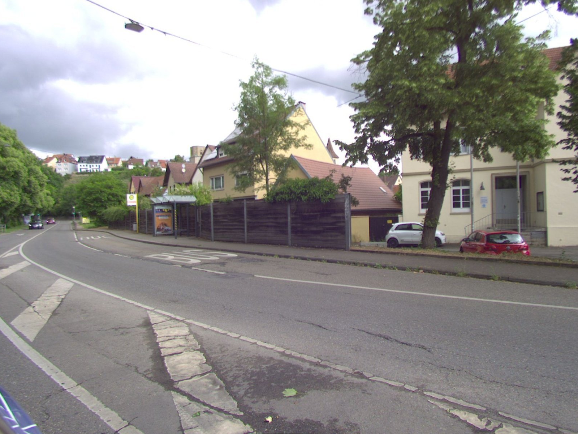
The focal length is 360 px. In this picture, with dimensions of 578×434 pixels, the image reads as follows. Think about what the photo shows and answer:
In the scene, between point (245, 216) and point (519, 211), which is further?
point (519, 211)

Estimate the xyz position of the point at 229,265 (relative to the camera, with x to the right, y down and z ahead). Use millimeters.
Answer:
(-1960, 1529, 11749)

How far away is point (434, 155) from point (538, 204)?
10.6 m

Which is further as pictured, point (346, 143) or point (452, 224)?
point (452, 224)

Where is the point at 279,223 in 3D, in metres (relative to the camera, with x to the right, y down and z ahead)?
(-0.43, 0.27, 15.89)

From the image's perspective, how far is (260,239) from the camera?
16780 millimetres

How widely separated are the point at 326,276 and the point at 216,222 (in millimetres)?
11452

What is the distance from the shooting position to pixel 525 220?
74.9 feet

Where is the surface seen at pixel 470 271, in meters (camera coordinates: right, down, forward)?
(4.26, 1.23, 8.50)

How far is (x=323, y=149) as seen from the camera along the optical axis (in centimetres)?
4040

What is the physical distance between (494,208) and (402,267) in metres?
16.7

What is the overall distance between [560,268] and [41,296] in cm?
1142

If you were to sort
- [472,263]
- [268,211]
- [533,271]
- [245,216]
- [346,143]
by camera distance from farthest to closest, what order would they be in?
[245,216], [268,211], [346,143], [472,263], [533,271]

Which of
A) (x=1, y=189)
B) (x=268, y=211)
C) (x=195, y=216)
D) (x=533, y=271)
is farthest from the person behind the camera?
(x=1, y=189)

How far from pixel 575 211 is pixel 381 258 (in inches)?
593

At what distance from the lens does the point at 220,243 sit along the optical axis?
60.9 ft

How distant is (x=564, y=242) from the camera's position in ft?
63.8

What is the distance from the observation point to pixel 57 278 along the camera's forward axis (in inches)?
376

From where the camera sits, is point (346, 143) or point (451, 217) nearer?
point (346, 143)

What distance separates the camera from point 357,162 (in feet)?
48.5

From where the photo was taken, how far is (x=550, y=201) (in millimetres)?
19734

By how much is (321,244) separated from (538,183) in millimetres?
15608

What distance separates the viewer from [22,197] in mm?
57379
